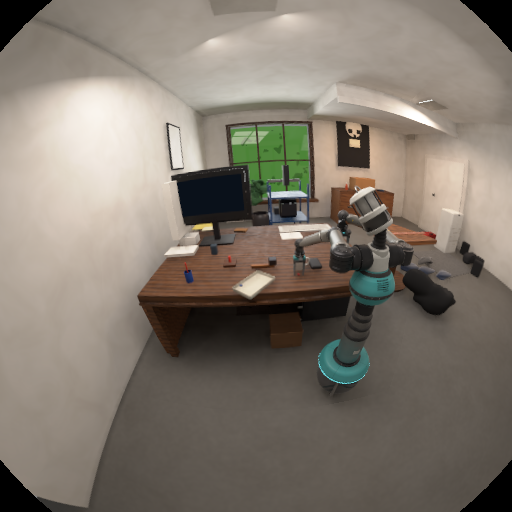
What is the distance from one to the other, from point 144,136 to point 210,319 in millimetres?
2290

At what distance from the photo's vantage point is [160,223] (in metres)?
2.33

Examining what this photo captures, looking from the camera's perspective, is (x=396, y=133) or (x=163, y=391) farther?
(x=396, y=133)

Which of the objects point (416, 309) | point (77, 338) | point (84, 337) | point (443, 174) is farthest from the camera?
point (443, 174)

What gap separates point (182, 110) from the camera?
9.184 feet

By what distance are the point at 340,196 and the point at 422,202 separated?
2.61m

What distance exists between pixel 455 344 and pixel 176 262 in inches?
118.96

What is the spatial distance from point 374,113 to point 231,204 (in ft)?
12.39

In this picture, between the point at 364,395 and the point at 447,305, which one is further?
the point at 447,305

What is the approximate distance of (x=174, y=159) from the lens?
261.7 cm

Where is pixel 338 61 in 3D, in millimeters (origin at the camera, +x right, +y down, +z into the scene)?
(1056, -2490, 1472)

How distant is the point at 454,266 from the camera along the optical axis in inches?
92.67

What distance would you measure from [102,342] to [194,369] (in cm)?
82.4

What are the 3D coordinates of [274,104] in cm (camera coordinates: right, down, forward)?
(42.7, -350.0, 360.3)

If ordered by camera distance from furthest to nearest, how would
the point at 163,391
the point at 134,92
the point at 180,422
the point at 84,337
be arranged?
1. the point at 134,92
2. the point at 163,391
3. the point at 180,422
4. the point at 84,337

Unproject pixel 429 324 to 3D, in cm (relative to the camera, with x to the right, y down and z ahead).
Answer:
(196.1, 77.4, 151.8)

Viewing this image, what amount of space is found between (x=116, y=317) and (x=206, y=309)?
1.08m

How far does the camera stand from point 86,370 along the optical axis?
85.7 centimetres

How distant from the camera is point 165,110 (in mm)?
2171

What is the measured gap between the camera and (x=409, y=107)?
2.15 metres

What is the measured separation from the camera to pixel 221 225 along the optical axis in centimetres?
519.0

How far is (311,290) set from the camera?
1.21 meters

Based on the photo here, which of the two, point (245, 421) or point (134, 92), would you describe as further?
point (134, 92)
